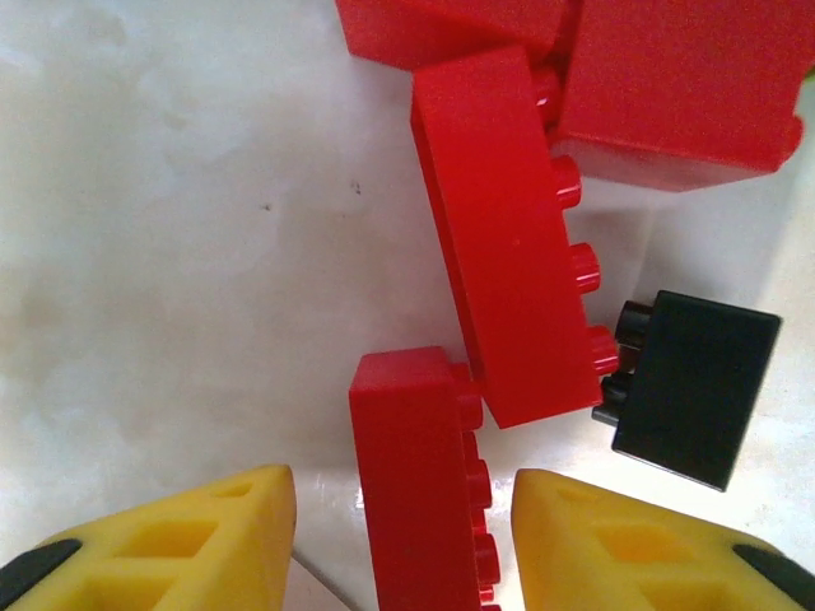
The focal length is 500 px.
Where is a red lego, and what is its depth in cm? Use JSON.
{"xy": [417, 414], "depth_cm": 8.8}
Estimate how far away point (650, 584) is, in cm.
5.8
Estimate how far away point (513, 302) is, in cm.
8.6
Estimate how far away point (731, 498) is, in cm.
12.3
